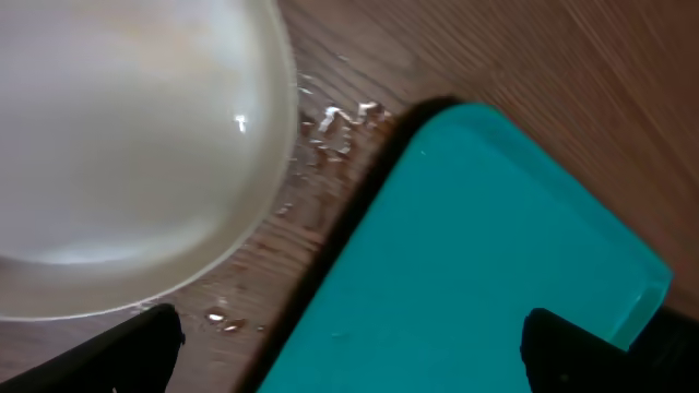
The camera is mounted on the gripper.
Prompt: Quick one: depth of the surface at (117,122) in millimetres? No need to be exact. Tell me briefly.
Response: From where the picture was taken, the surface at (117,122) is about 165 mm away.

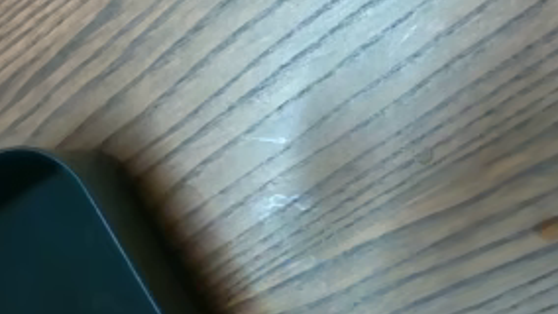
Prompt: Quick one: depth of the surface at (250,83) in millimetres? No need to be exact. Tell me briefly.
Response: From where the picture was taken, the surface at (250,83) is about 229 mm away.

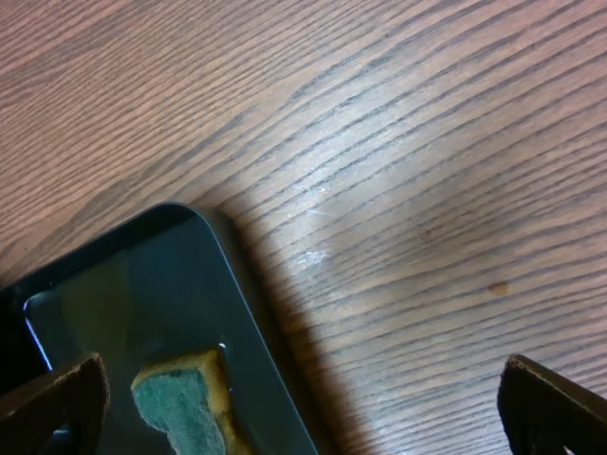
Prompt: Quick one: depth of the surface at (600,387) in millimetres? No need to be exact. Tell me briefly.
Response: From where the picture was taken, the surface at (600,387) is about 216 mm away.

